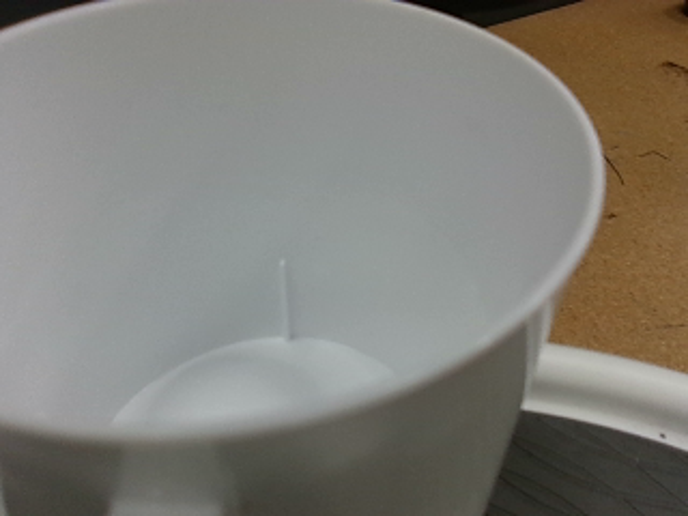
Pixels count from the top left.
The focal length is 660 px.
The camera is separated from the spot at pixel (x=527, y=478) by 15.5 centimetres.
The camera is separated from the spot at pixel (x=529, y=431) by 16.3 centimetres.
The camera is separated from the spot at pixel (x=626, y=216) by 53.4 centimetres.
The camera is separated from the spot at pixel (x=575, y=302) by 45.6 centimetres.
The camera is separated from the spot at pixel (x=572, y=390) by 16.5 centimetres.
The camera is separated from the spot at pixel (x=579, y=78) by 74.0 centimetres.
